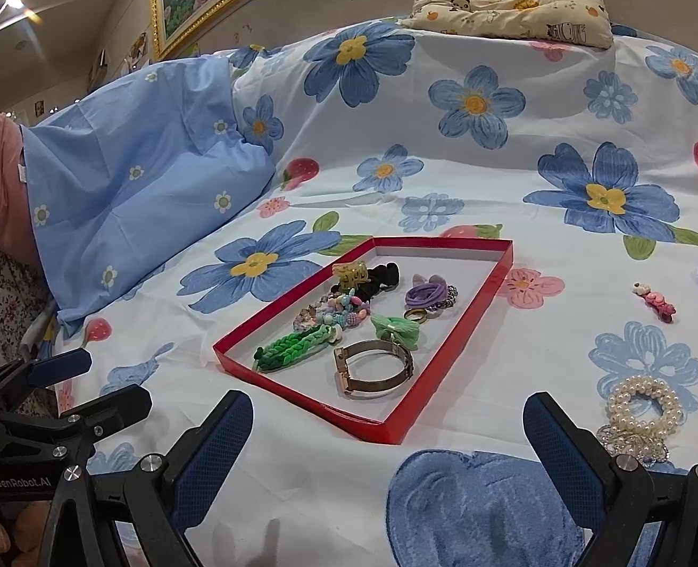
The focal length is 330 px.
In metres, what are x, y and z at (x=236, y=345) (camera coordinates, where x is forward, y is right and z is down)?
(0.328, -0.120, 0.064)

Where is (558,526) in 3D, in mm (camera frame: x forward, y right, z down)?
(93, 91, 109)

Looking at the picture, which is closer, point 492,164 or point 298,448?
point 298,448

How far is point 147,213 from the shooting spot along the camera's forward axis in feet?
2.038

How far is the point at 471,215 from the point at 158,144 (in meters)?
0.832

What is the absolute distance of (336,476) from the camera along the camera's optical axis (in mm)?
151

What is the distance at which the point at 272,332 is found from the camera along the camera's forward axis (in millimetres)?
354

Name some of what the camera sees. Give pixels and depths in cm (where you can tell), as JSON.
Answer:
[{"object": "floral sheet", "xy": [325, 491], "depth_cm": 14.7}, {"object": "braided green band", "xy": [288, 345]}, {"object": "metal watch", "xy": [373, 369], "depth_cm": 26.1}, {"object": "knobbly pearl bracelet", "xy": [639, 409]}, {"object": "pink clip", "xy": [655, 301], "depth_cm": 21.0}, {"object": "shallow red tray", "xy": [447, 337]}]

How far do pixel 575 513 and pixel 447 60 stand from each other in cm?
68.5

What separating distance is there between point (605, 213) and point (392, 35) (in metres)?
0.534

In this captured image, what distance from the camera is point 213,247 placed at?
2.097 feet

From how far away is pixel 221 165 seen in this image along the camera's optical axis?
74.2 centimetres

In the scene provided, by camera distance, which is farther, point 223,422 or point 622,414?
point 622,414

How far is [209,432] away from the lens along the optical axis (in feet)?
0.261

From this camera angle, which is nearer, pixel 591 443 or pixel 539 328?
pixel 591 443

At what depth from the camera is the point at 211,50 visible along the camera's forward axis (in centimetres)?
106.9

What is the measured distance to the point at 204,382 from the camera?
0.240 metres

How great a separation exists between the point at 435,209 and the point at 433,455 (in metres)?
0.451
